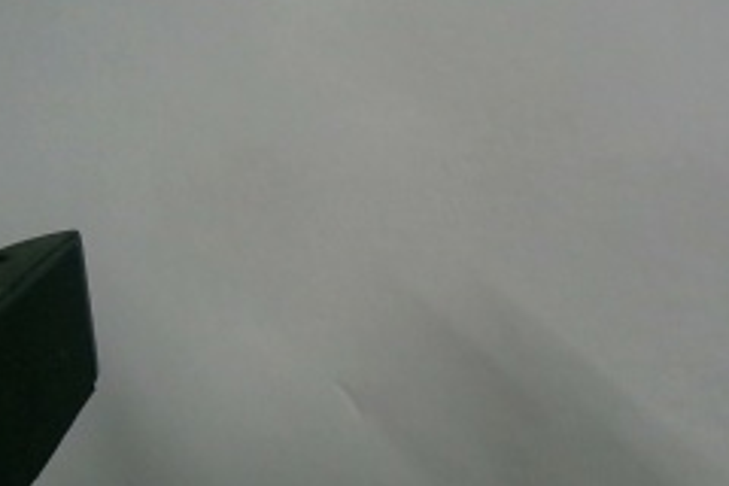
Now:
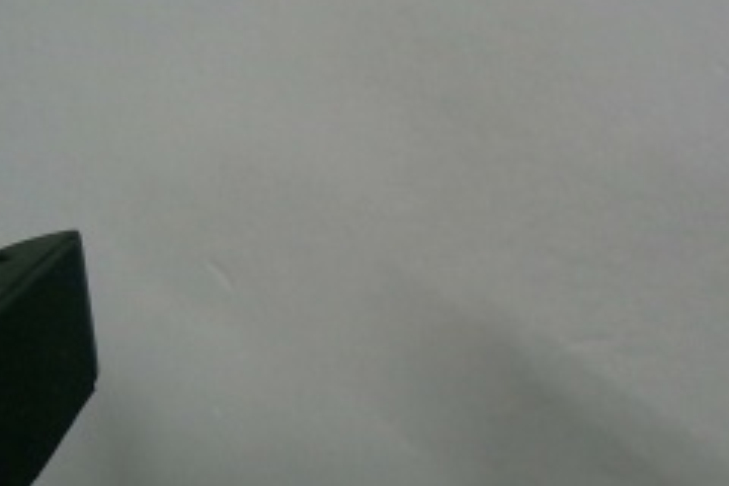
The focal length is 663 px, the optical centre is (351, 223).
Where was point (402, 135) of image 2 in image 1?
[556, 260]
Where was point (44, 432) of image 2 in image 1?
on the gripper
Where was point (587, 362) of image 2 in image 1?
out of view
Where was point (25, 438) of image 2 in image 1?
on the gripper
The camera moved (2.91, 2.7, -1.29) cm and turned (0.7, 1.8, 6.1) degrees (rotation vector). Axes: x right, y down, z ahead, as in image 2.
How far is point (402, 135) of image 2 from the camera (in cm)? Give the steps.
Match in image 1: (556, 260)
Lens distortion: small
Corrected for the turn = (556, 260) rotated by (-0.7, -1.8, -6.1) degrees = (537, 247)
Parallax in x = 537 - 402 = 135 px
Pixels from centre = 537 - 351 = 186 px
Depth = (focal length · move right - pixels from centre · move ahead) / parallax = (663 · 2.91 - 186 · (-1.29)) / 135 = (1929.33 - (-239.94)) / 135 = 2169.27 / 135 = 16.1 cm
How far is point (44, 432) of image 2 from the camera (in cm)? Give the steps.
Match in image 1: it moves with the camera, so can't triangulate
Estimated depth ≈ 7.3 cm
